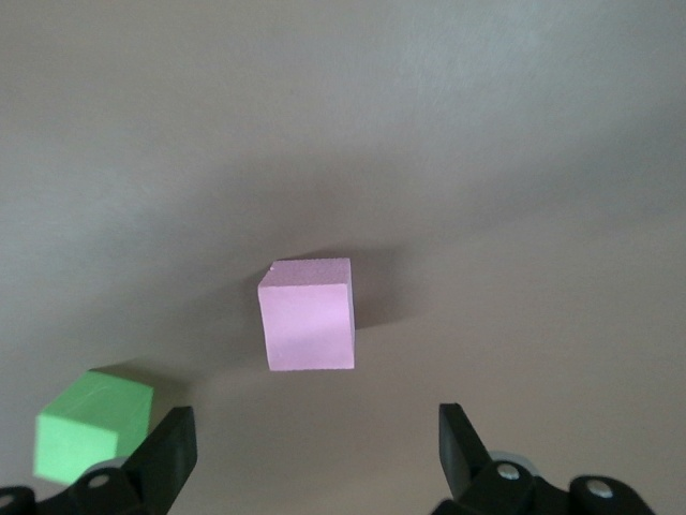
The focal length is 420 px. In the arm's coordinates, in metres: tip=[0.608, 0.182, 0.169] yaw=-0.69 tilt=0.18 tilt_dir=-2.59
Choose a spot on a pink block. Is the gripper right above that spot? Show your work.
Pink block: at (306, 294)
Spot straight below the gripper: (337, 303)
Error right in the image: about -0.020 m
Error up in the image: about 0.005 m
Image right, in the arm's axes = (cos(yaw), sin(yaw)) = (cos(-0.69), sin(-0.69)) = (0.771, -0.637)
Image up, in the arm's axes = (-sin(yaw), cos(yaw)) = (0.637, 0.771)
Move = error right * image right + error up * image up = -0.020 * (0.771, -0.637) + 0.005 * (0.637, 0.771) = (-0.012, 0.017) m
Target = tip + move = (0.608, 0.182) + (-0.012, 0.017) = (0.596, 0.199) m
Length of the move = sqrt((-0.012)^2 + 0.017^2) = 0.021 m
Lined up (within 0.02 m)? 0.021 >= 0.02, so no
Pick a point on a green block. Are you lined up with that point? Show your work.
Green block: at (97, 423)
Spot straight below the gripper: (337, 303)
Error right in the image: about -0.184 m
Error up in the image: about -0.102 m
Image right, in the arm's axes = (cos(yaw), sin(yaw)) = (cos(-0.69), sin(-0.69)) = (0.771, -0.637)
Image up, in the arm's axes = (-sin(yaw), cos(yaw)) = (0.637, 0.771)
Move = error right * image right + error up * image up = -0.184 * (0.771, -0.637) + (-0.102) * (0.637, 0.771) = (-0.207, 0.039) m
Target = tip + move = (0.608, 0.182) + (-0.207, 0.039) = (0.401, 0.221) m
Length of the move = sqrt((-0.207)^2 + 0.039^2) = 0.211 m
Lined up (within 0.02 m)? 0.211 >= 0.02, so no
